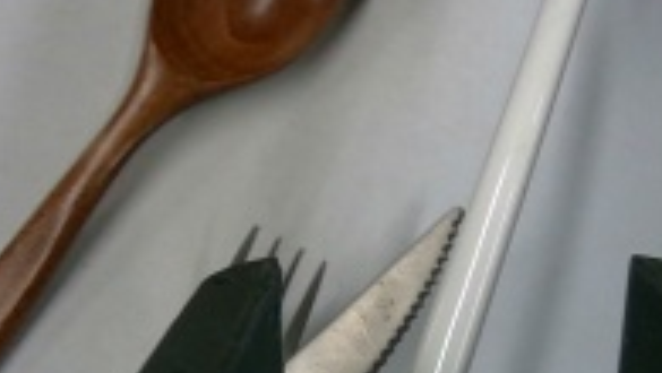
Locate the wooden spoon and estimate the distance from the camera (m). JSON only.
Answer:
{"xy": [185, 59], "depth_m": 0.176}

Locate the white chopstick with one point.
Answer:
(487,239)

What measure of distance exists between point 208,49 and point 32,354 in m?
0.08

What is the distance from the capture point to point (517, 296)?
0.17 meters

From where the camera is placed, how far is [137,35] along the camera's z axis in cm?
19.2

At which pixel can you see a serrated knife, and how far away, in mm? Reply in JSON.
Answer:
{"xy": [361, 347], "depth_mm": 153}

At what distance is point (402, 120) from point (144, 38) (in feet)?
0.22

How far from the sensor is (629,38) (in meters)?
0.19

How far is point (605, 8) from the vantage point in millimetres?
195

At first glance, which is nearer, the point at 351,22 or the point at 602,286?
the point at 602,286

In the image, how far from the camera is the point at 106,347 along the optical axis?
169mm

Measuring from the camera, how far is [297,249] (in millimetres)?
176

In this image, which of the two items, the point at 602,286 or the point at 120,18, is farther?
the point at 120,18

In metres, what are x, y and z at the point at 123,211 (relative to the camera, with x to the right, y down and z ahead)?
(-0.048, 0.006, 0.179)

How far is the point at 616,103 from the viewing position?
18.7 cm

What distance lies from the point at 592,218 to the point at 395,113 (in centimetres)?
5.6

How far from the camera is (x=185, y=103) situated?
178mm

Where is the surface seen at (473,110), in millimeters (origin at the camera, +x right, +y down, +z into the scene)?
(36, -19, 186)

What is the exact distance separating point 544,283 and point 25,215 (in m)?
0.12
